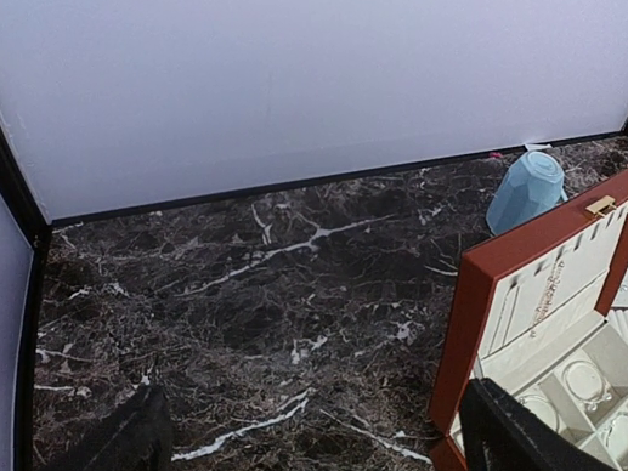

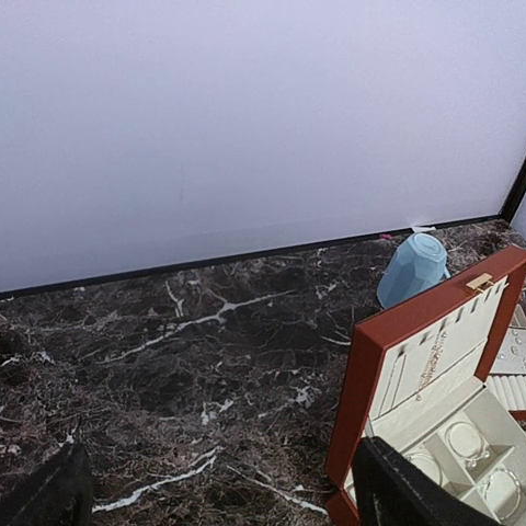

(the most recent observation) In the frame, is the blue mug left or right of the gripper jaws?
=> right
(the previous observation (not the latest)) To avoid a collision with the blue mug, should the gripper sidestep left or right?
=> left
